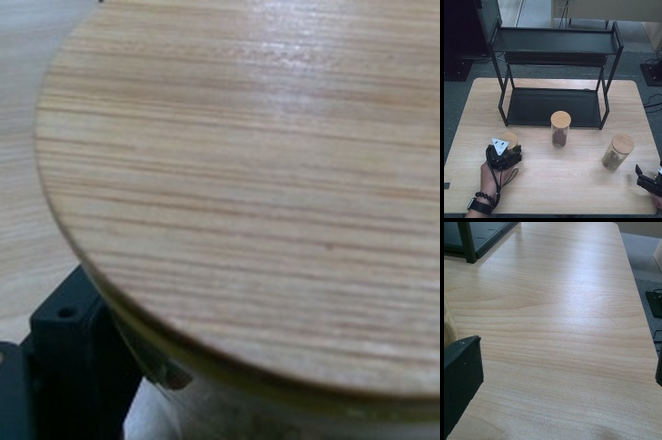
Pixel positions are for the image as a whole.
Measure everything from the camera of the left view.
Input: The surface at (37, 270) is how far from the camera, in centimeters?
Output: 14 centimeters
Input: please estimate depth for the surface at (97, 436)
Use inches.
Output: 3 inches
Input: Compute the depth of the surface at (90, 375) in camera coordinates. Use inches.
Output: 3 inches
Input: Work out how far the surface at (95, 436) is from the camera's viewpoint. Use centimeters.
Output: 7 centimeters
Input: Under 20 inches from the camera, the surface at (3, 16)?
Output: yes
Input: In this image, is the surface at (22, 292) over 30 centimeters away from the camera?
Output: no
